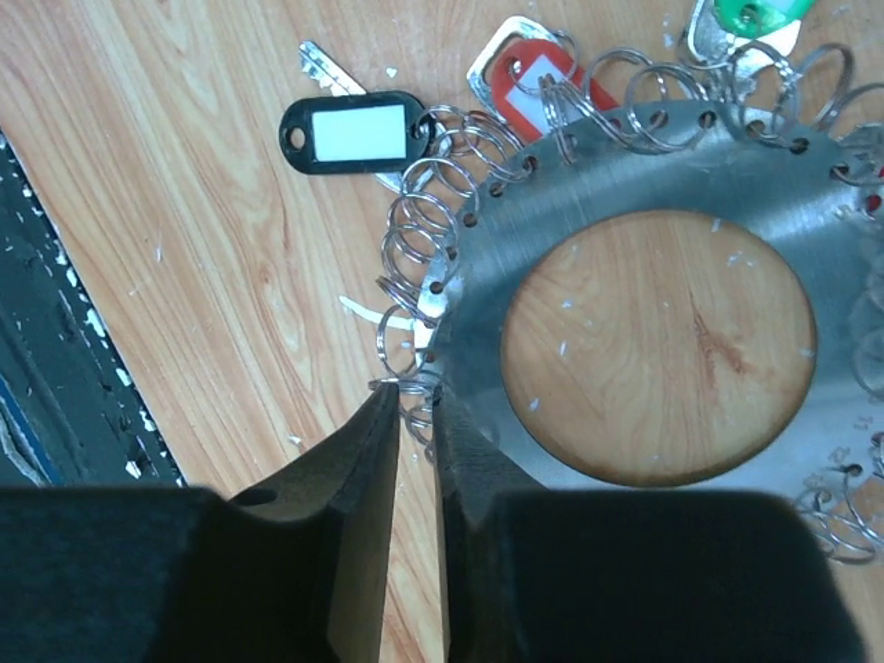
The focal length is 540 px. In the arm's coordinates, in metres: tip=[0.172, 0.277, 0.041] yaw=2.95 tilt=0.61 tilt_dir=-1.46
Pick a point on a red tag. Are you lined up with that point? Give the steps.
Red tag: pixel (539, 55)
Spot straight below the gripper: (433, 367)
Gap right in the image ~ 0.030 m
Gap up in the image ~ 0.089 m
Image right, in the arm's axes = (cos(yaw), sin(yaw)) = (cos(2.95), sin(2.95)) = (-0.982, 0.190)
Image up, in the arm's axes = (-sin(yaw), cos(yaw)) = (-0.190, -0.982)
Move = gap right * image right + gap up * image up = 0.030 * (-0.982, 0.190) + 0.089 * (-0.190, -0.982) = (-0.046, -0.082) m
Target = tip + move = (0.172, 0.277) + (-0.046, -0.082) = (0.126, 0.195) m
Length of the move = sqrt((-0.046)**2 + (-0.082)**2) = 0.094 m
Lined up (within 0.02 m)? 0.094 >= 0.02, so no
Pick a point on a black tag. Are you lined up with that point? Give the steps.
Black tag: pixel (376, 131)
Spot straight below the gripper: (433, 367)
Gap right in the image ~ -0.016 m
Gap up in the image ~ 0.071 m
Image right, in the arm's axes = (cos(yaw), sin(yaw)) = (cos(2.95), sin(2.95)) = (-0.982, 0.190)
Image up, in the arm's axes = (-sin(yaw), cos(yaw)) = (-0.190, -0.982)
Move = gap right * image right + gap up * image up = -0.016 * (-0.982, 0.190) + 0.071 * (-0.190, -0.982) = (0.002, -0.073) m
Target = tip + move = (0.172, 0.277) + (0.002, -0.073) = (0.174, 0.204) m
Length of the move = sqrt(0.002**2 + (-0.073)**2) = 0.073 m
Lined up (within 0.02 m)? 0.073 >= 0.02, so no
